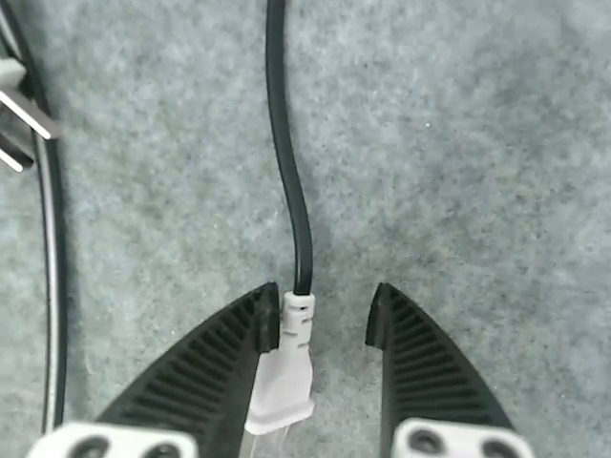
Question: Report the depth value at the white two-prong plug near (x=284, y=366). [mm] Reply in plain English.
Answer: Along the camera's viewing axis, the white two-prong plug near (x=284, y=366) is 124 mm out.

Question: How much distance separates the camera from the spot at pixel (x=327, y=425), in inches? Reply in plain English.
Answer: From the viewpoint of this photo, the spot at pixel (x=327, y=425) is 5.9 in away.

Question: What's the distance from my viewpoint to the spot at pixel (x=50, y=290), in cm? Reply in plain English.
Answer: Looking through the camera, the spot at pixel (x=50, y=290) is about 12.4 cm away.

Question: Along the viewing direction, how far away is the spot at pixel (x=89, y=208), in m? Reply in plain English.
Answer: The estimated depth of the spot at pixel (x=89, y=208) from the camera is 0.126 m.

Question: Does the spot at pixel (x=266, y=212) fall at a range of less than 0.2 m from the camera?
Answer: yes

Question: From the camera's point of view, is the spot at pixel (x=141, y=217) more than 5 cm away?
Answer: yes

